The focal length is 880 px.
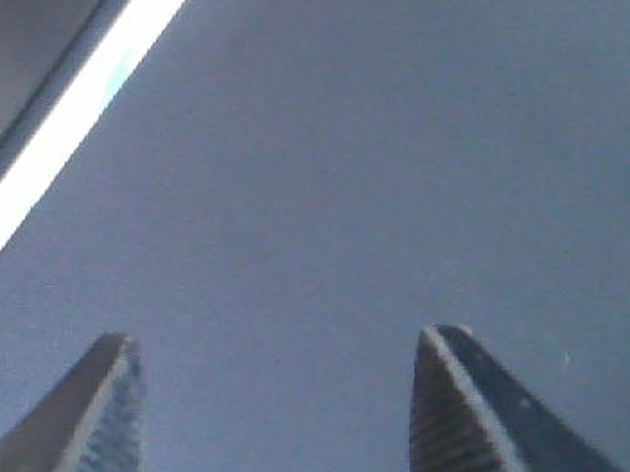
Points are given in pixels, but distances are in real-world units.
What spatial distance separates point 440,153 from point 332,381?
0.086m

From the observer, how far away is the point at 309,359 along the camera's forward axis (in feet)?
0.982

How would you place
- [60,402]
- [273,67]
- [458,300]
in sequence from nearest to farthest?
[60,402] → [273,67] → [458,300]

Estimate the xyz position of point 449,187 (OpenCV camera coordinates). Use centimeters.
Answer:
(4.4, -1.6, 29.4)

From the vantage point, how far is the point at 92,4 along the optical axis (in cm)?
24.4

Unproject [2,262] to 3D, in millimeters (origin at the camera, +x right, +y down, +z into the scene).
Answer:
(-114, 10, 323)

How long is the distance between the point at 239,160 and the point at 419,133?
5.7 centimetres

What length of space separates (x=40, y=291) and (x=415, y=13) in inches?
6.60

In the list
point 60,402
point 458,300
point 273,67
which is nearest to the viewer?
point 60,402

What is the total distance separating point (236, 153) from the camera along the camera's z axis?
27.4cm

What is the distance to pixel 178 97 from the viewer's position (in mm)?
259

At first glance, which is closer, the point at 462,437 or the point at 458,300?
the point at 462,437

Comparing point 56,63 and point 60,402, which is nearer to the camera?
point 60,402

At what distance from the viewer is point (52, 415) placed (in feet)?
0.312

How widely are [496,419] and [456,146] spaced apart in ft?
0.651

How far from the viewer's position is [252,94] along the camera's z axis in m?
0.261

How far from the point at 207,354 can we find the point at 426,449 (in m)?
0.182

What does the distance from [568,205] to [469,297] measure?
63mm

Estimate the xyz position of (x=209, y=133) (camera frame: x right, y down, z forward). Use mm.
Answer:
(-32, -31, 269)

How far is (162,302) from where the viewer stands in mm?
318

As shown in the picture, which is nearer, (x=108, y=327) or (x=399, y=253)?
(x=399, y=253)

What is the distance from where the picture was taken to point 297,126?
0.882 feet

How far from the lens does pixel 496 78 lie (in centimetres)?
27.6
